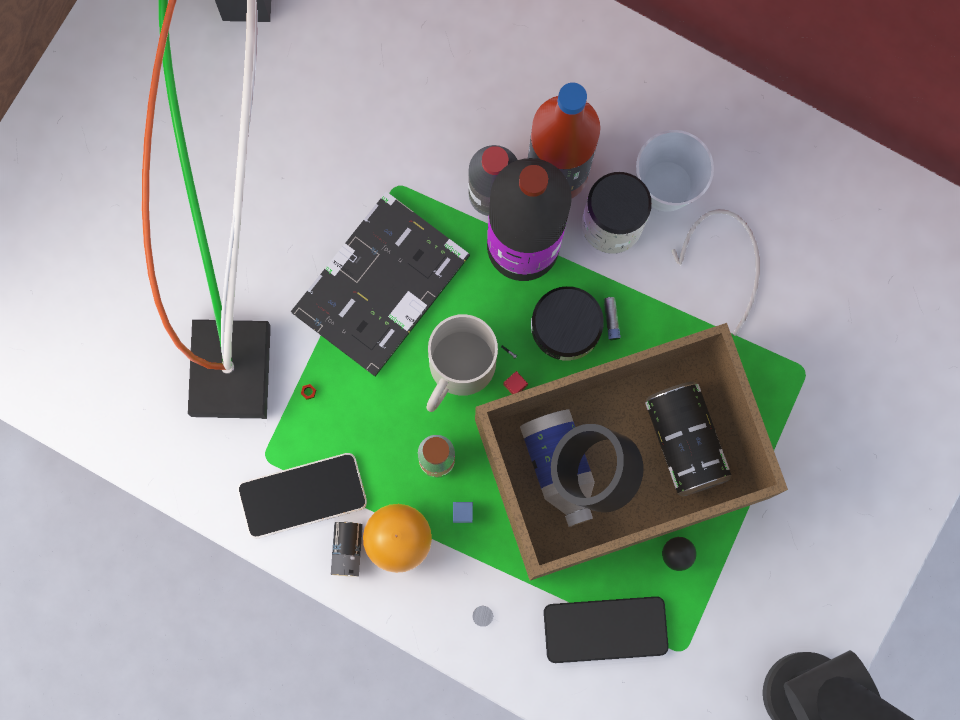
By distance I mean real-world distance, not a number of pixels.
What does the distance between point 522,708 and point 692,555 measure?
26.5cm

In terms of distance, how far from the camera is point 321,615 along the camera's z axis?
3012mm

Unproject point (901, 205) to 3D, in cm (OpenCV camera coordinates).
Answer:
(51.2, -18.8, 217.8)

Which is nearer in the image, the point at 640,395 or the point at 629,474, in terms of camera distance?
the point at 629,474

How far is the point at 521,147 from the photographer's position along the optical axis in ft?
7.165

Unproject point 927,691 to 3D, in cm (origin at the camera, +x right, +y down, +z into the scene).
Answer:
(74.9, 55.5, 300.4)

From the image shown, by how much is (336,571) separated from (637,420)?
0.397 meters

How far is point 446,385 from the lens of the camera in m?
2.050

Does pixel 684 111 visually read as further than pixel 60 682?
No

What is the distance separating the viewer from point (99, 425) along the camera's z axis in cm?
212.4

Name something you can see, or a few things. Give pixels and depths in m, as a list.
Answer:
- battery [346, 549]: 2.071 m

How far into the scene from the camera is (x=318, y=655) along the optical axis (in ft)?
9.849

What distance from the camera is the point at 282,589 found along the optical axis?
9.904 feet

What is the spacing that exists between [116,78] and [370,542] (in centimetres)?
65.5

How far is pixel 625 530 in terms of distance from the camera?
2108 mm

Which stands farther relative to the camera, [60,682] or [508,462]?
[60,682]

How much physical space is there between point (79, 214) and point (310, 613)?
3.473 ft

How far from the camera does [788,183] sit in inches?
85.85
